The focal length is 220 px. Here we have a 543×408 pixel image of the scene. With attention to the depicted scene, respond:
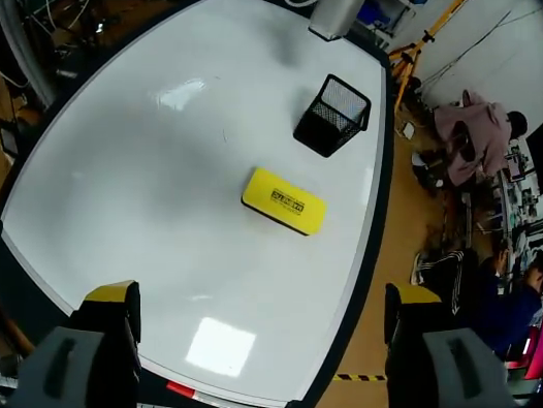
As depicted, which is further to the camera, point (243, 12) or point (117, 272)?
point (243, 12)

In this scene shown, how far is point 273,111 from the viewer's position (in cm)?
34.1

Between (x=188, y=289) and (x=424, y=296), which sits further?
(x=188, y=289)

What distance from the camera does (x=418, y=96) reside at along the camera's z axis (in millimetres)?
1898

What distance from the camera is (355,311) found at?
0.30 meters

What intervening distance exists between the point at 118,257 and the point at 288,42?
546mm

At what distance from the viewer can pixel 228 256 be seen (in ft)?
0.87

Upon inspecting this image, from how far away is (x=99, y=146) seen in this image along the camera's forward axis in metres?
0.24

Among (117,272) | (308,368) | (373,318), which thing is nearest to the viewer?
(117,272)

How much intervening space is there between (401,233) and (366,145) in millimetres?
1284

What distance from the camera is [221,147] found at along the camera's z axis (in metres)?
0.30

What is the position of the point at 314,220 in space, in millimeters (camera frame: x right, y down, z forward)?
(56, 22, 281)

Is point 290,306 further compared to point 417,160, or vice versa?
point 417,160

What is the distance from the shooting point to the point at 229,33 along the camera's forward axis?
14.64 inches

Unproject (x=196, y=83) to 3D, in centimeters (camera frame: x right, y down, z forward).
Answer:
(-12.7, -20.5, 31.5)

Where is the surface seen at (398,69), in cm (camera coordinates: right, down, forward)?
(110.2, -111.2, 135.0)

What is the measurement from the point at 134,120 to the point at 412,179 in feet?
6.26

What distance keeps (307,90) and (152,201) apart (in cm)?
33.8

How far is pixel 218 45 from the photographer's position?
1.154 feet

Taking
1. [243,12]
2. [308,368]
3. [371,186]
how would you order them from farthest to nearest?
[243,12] > [371,186] > [308,368]

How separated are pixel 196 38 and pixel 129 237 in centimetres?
41.0

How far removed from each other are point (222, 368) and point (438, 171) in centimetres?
205.9

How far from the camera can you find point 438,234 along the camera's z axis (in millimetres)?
1514
